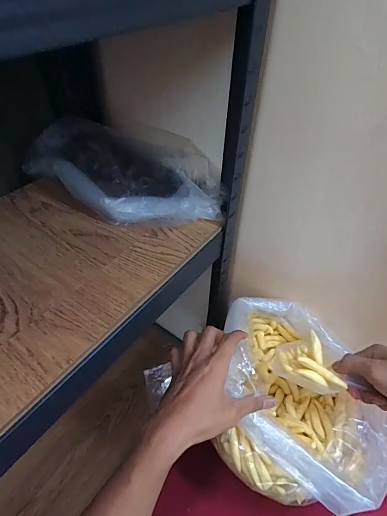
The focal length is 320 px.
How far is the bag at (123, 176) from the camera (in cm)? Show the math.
Opposite edges: (24, 161), (223, 192)
Physical size ~ 29.4 cm
Size in the image = sqrt((223 - 24)**2 + (192 - 161)**2) = 201 px
Depth = focal length * physical size / size in the image = 320 * 29.4 / 201 = 46.8 cm
